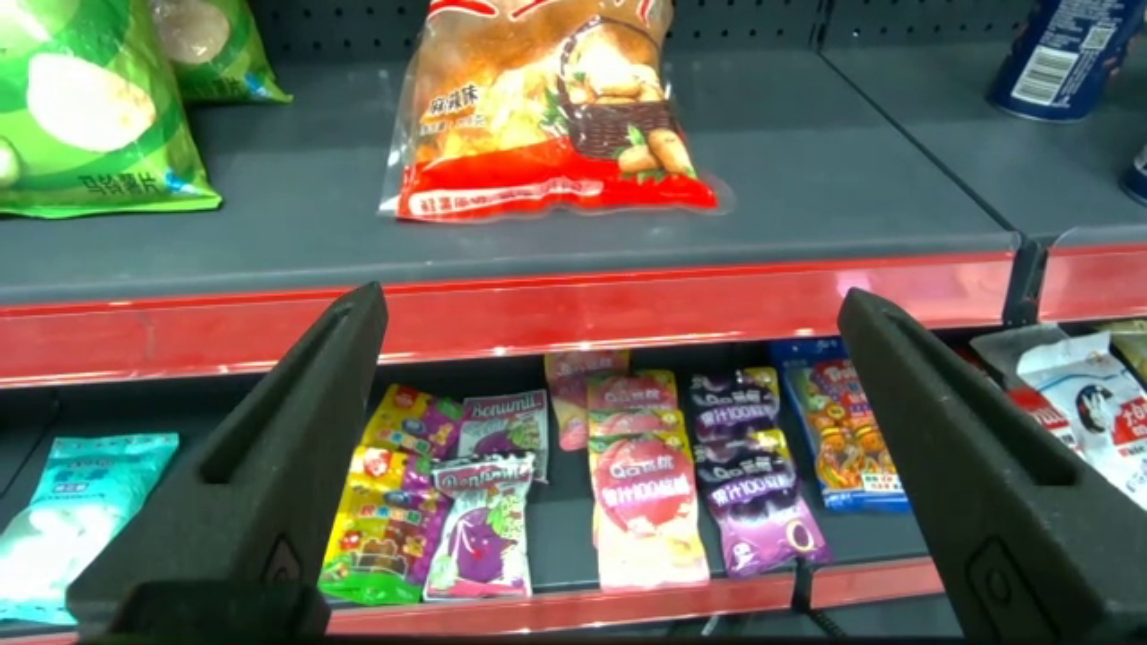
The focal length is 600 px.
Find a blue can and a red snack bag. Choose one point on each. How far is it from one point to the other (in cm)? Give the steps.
Blue can: pixel (1069, 51), depth ≈ 39.7 cm
Red snack bag: pixel (540, 131), depth ≈ 31.2 cm
Gap in the image plane ≈ 36.1 cm
Depth gap = 39.7 - 31.2 = 8.5 cm
Distance = √(gap in the image plane² + depth gap²) = √(36.1² + 8.5²) = 37.1 cm
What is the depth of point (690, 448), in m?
0.701
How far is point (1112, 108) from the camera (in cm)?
43.8
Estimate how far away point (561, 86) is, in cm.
31.0
